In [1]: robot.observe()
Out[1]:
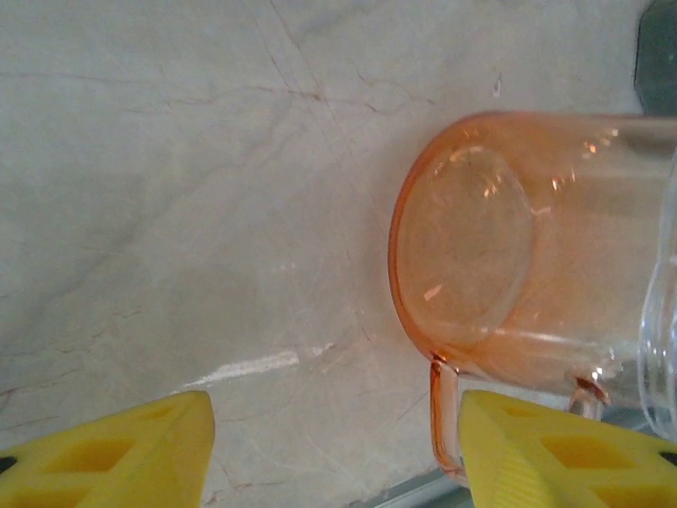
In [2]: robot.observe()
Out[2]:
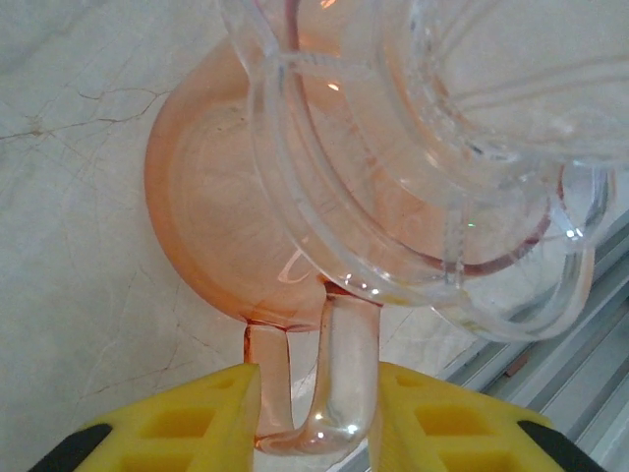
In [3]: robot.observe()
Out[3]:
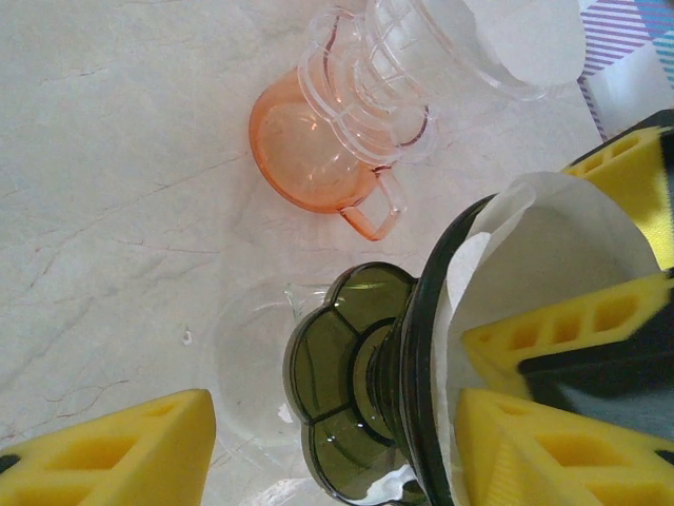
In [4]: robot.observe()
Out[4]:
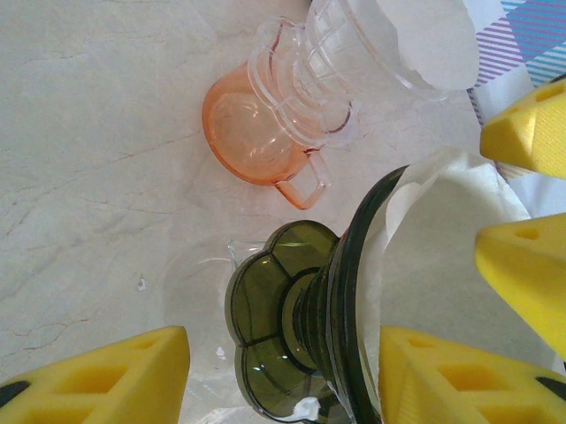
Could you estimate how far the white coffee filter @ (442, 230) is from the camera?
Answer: About 0.131 metres
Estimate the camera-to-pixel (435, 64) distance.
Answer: About 0.160 metres
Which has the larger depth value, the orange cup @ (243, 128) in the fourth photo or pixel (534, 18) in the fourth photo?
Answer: Pixel (534, 18) in the fourth photo
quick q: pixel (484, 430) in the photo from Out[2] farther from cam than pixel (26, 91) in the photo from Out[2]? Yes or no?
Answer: No
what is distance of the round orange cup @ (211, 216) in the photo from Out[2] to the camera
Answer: About 0.136 metres
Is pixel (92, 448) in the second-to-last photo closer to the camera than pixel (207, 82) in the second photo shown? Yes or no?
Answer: Yes
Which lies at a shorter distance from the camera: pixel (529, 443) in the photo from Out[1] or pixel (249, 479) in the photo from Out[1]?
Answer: Pixel (529, 443) in the photo from Out[1]
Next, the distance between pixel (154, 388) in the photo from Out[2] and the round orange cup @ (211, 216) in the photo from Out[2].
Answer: About 0.059 metres
